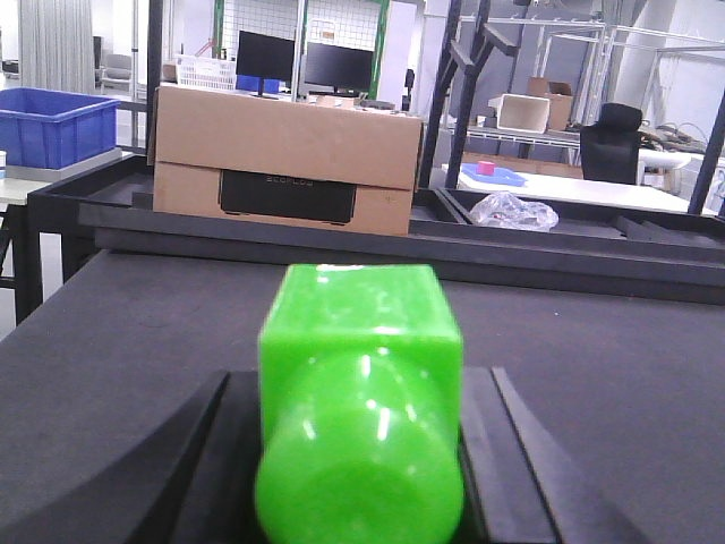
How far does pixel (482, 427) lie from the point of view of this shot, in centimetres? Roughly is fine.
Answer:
About 9 cm
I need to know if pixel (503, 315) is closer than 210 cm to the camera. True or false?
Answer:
True
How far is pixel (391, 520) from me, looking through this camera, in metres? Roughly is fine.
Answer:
About 0.08 m
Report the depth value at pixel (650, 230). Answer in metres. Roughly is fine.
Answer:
About 1.85 m
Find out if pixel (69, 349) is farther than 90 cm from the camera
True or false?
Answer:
False
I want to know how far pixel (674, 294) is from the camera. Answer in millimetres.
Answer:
About 1070 mm
